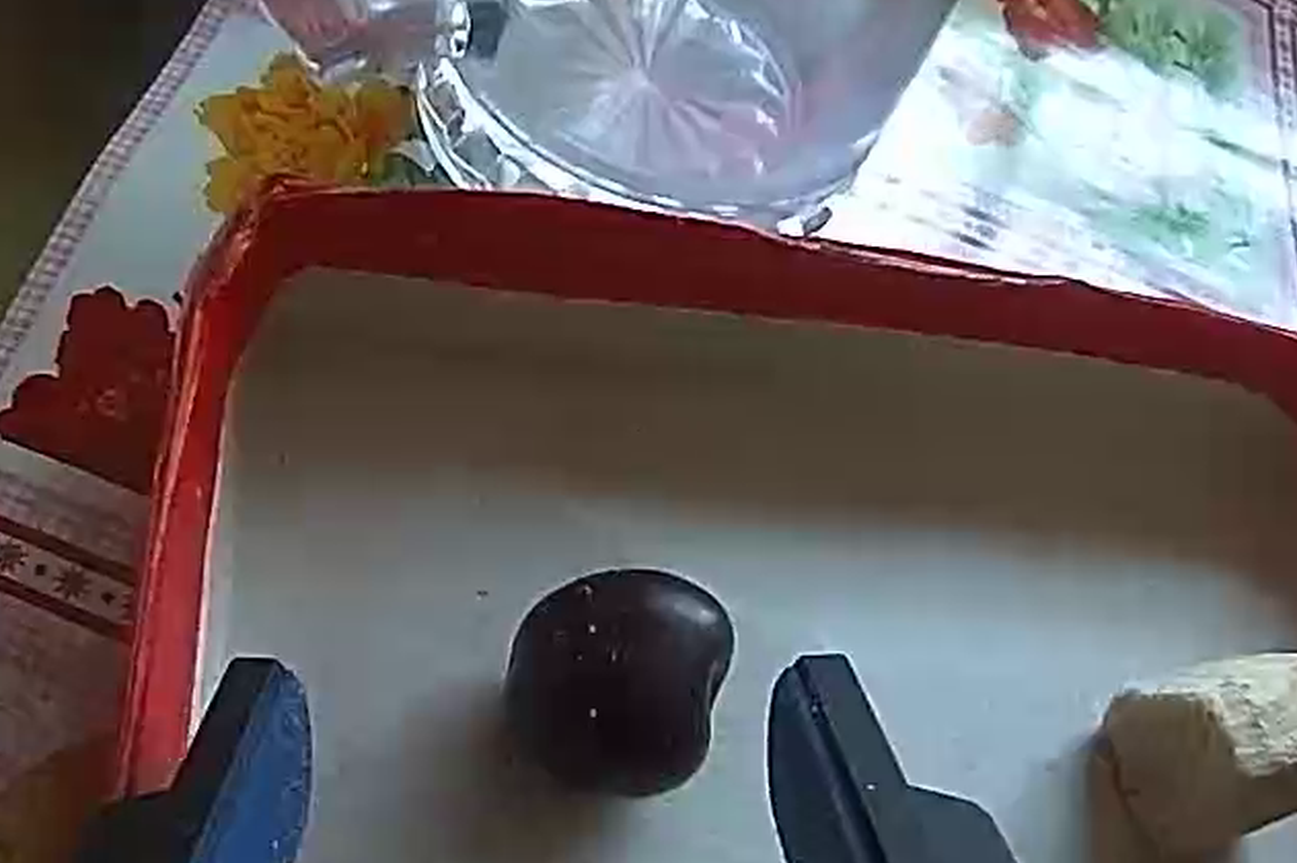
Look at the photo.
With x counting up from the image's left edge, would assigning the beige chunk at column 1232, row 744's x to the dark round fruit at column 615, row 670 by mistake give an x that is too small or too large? too large
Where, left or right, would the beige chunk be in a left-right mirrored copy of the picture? left
